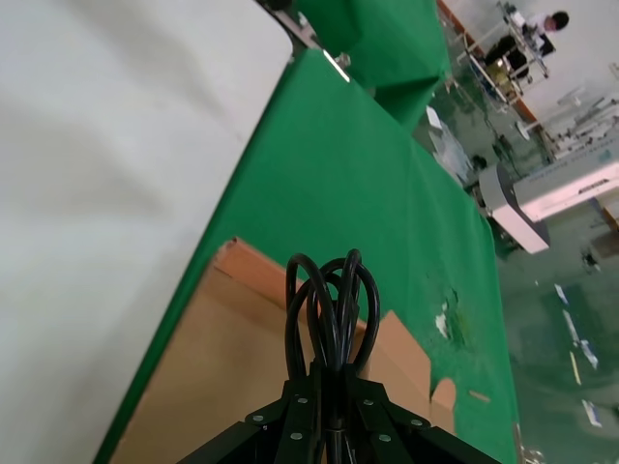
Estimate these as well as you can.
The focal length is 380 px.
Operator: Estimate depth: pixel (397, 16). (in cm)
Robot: Looks like 113.7 cm.
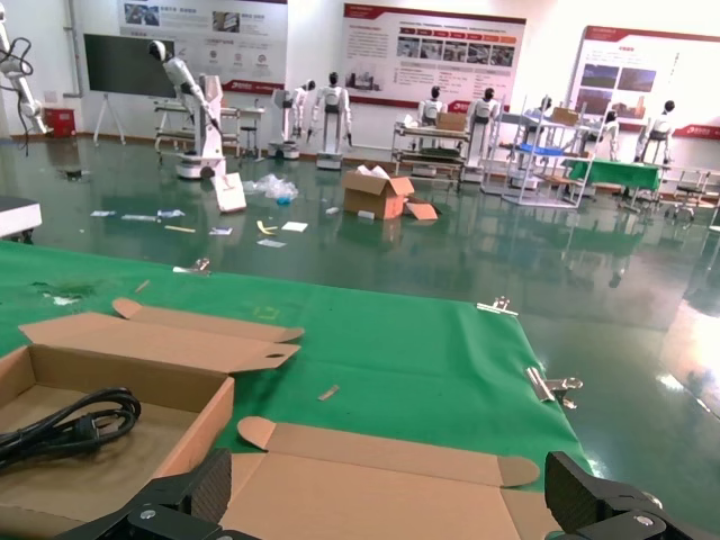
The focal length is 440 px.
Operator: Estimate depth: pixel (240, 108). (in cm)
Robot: Looks like 719.0 cm.
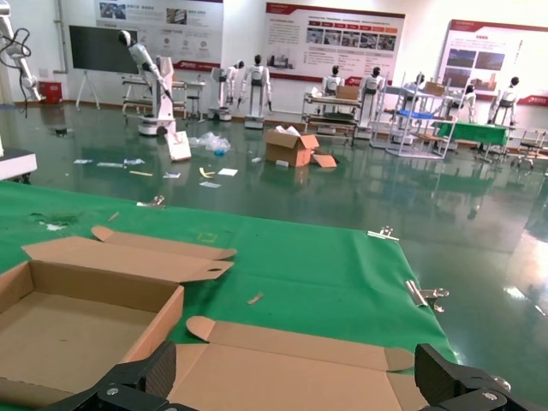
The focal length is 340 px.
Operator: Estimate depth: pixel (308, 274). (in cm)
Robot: Looks like 63.3 cm.
